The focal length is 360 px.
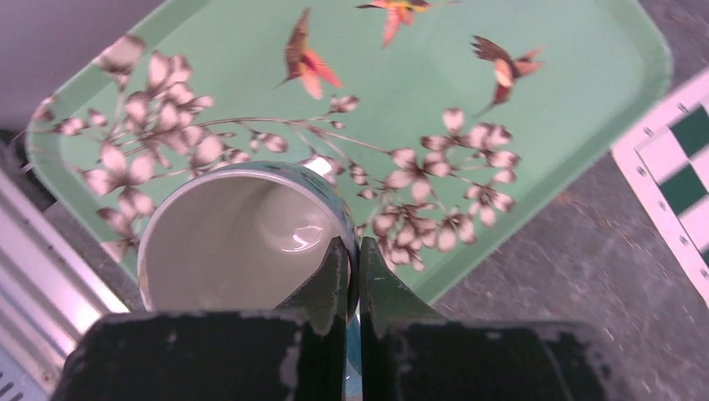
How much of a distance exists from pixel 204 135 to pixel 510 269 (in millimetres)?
276

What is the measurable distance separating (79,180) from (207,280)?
202 mm

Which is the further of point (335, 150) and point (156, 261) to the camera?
point (335, 150)

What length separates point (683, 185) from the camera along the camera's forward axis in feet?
1.046

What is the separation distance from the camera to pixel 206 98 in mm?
284

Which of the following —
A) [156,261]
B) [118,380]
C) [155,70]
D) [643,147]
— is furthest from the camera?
[643,147]

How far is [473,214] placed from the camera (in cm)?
30.2

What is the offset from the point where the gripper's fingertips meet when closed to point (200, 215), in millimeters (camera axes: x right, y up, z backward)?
(-64, 13, 0)

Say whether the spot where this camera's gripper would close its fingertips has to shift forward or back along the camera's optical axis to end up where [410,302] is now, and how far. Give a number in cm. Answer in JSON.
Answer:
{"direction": "back", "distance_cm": 6.7}

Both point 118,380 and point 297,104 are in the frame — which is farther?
point 297,104

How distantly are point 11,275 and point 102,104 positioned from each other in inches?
5.94

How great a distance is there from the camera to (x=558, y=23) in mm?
302

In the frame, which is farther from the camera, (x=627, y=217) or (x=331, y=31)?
(x=627, y=217)

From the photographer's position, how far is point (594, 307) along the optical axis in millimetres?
317

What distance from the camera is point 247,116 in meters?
0.286

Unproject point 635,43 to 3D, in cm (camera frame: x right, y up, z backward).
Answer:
(23.4, 13.6, -30.5)

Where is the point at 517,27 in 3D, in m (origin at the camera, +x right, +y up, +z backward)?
(0.130, 0.145, -0.299)

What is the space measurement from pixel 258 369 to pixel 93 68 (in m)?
0.322

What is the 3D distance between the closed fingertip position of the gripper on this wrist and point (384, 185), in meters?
0.151

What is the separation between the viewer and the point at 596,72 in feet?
1.002

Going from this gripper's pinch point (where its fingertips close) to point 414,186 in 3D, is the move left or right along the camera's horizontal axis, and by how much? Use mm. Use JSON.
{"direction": "right", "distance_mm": 46}

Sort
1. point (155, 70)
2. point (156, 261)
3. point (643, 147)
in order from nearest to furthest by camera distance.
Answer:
point (156, 261) < point (155, 70) < point (643, 147)

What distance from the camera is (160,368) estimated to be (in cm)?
3.1

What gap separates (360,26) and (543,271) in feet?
0.848

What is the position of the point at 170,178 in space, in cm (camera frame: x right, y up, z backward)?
(-15.0, 1.9, -28.4)

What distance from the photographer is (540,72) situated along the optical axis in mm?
302

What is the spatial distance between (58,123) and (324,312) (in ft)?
1.016
